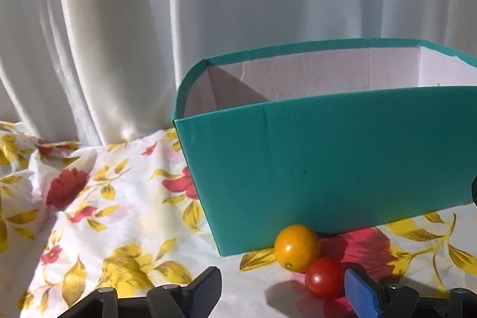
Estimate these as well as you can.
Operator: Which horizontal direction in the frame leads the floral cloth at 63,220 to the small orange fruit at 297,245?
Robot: right
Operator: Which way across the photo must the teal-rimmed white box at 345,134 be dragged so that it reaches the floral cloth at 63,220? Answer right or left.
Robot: left
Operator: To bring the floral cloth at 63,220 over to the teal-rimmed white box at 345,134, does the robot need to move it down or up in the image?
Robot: up
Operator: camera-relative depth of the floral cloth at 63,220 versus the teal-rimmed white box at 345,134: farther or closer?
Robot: farther
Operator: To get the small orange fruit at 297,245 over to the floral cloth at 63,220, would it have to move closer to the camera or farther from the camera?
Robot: farther
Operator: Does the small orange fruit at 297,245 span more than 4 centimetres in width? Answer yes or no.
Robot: no
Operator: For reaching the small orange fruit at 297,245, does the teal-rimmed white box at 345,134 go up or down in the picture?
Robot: down
